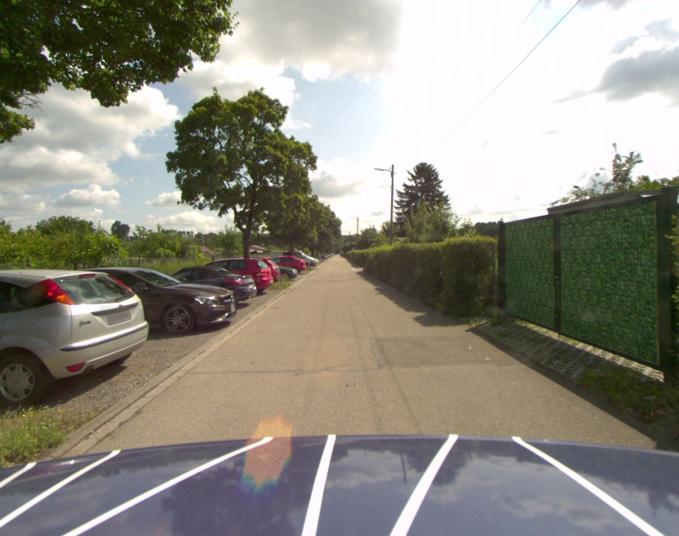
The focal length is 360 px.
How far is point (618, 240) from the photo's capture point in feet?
15.3

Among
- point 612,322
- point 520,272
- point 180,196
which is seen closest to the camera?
point 612,322

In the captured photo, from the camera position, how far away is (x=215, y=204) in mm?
19150

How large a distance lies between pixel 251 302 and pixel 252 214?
745 cm

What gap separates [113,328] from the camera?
14.8ft

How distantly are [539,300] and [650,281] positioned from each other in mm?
2332

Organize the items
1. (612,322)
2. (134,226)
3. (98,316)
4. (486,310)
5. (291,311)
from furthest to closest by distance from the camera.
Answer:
(134,226), (291,311), (486,310), (612,322), (98,316)

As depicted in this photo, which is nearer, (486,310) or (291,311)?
(486,310)

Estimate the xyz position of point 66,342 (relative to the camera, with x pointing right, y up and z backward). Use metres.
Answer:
(-2.94, -0.79, -3.84)

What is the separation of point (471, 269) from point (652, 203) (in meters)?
4.00

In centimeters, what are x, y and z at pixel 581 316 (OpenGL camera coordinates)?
(358, -71, -545)

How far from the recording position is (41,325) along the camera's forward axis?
149 inches

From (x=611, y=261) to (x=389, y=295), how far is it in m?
9.27

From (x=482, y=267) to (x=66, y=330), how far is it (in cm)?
782

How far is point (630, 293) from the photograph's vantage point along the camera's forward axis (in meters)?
4.51

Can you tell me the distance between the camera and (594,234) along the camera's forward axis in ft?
16.8

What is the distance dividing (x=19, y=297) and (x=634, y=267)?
7.16m

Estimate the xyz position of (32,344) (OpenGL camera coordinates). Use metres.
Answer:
(-3.20, -0.79, -3.71)

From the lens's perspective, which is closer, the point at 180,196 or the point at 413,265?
the point at 413,265

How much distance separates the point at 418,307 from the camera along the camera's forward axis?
35.1 feet

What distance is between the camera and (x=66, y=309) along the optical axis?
4.18m

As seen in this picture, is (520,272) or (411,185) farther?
(411,185)

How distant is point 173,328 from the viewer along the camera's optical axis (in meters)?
7.16
